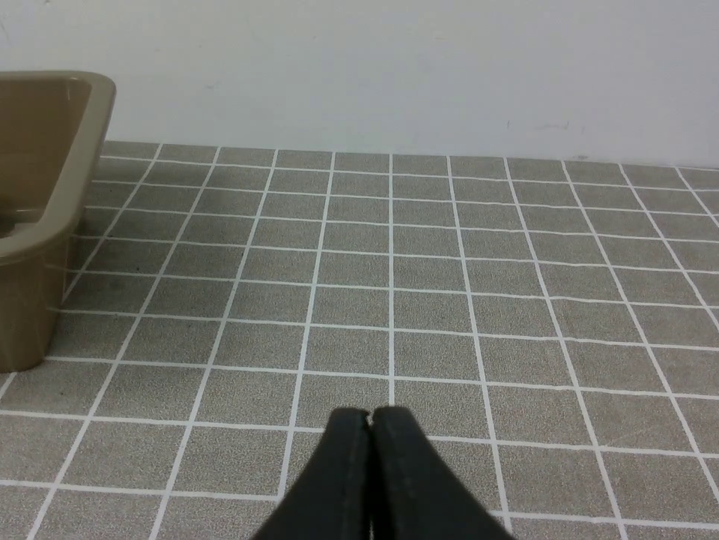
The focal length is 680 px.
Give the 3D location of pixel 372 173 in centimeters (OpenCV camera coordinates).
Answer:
(1.1, -7.8, 55.4)

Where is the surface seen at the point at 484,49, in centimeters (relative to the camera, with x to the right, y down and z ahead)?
(9.7, -17.2, 53.7)

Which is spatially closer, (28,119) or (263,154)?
(28,119)

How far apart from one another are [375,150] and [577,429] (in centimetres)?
32.6

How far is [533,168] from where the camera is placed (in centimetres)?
57.2

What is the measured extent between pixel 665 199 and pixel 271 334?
338 millimetres

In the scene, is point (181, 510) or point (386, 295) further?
point (386, 295)

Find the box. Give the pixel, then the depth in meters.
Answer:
(80, 151), 0.355 meters

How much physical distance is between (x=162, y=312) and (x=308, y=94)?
0.248 meters

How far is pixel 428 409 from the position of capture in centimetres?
34.0

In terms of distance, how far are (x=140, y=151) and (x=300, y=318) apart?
0.264 metres

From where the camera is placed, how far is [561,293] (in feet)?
1.402

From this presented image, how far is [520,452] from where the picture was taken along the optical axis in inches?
12.62

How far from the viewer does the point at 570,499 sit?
0.983 feet

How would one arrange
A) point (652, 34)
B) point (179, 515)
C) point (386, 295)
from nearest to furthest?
point (179, 515), point (386, 295), point (652, 34)

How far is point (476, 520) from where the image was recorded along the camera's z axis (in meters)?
0.080

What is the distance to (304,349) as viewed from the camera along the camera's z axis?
37.4cm

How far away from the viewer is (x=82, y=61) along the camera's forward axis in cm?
54.7
